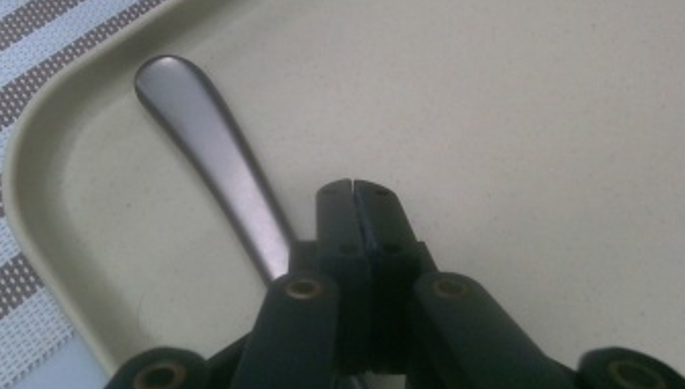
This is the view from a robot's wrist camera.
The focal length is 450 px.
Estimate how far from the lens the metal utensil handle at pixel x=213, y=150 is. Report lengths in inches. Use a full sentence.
The metal utensil handle at pixel x=213, y=150 has a depth from the camera of 5 inches.

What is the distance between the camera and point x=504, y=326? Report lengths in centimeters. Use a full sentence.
The distance between the lens and point x=504, y=326 is 6 centimeters.

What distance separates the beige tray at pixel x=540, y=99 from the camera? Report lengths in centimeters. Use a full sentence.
The beige tray at pixel x=540, y=99 sits 13 centimeters from the camera.

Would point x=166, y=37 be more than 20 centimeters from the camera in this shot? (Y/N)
N

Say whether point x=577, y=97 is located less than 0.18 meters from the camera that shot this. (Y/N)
Y

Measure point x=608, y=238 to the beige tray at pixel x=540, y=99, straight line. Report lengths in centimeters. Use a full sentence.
Point x=608, y=238 and the beige tray at pixel x=540, y=99 are 4 centimeters apart.

